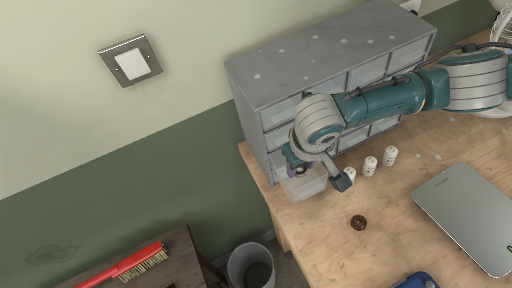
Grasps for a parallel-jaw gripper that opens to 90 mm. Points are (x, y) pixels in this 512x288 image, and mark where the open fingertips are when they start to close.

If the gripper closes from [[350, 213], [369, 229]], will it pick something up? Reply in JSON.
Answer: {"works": true}

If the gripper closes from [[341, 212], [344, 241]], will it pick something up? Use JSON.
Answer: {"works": false, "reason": "misses"}

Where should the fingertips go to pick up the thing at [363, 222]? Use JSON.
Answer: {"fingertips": [[346, 217], [371, 228]]}

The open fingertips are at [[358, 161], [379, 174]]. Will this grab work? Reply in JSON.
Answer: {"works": true}

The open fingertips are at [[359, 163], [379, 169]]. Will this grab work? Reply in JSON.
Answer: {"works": true}

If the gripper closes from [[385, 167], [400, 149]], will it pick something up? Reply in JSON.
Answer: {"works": true}

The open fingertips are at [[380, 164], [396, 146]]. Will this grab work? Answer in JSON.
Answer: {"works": true}

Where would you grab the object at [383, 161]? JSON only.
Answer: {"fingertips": [[379, 152], [399, 160]]}

